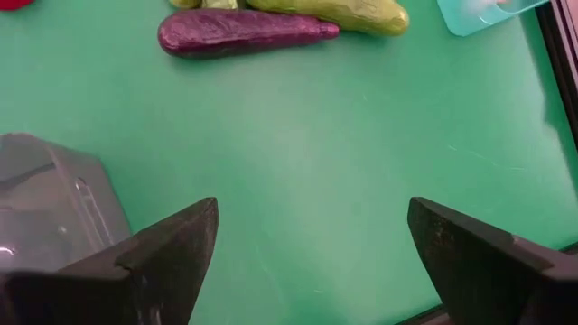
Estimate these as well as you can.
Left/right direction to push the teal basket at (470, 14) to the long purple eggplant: left.
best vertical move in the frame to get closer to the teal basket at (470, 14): up
